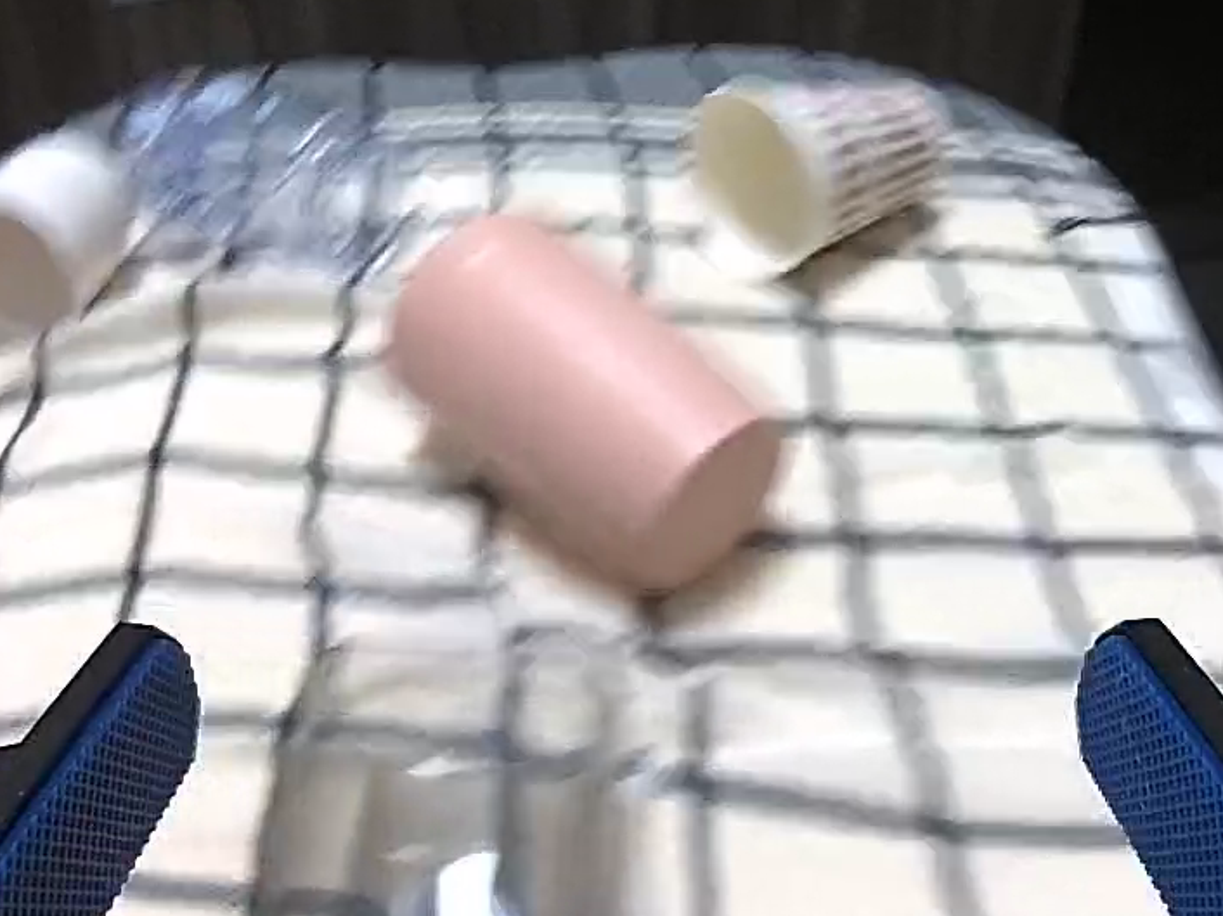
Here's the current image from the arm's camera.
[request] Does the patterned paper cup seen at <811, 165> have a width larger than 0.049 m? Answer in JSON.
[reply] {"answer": true}
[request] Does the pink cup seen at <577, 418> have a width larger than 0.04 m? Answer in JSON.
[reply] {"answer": true}
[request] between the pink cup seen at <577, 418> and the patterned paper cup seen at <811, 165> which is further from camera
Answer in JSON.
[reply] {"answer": "patterned paper cup"}
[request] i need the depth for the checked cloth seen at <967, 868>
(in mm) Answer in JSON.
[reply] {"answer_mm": 218}
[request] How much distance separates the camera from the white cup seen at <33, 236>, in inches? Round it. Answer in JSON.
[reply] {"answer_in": 14}
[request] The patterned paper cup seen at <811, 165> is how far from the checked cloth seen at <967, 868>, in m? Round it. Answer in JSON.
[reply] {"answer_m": 0.24}
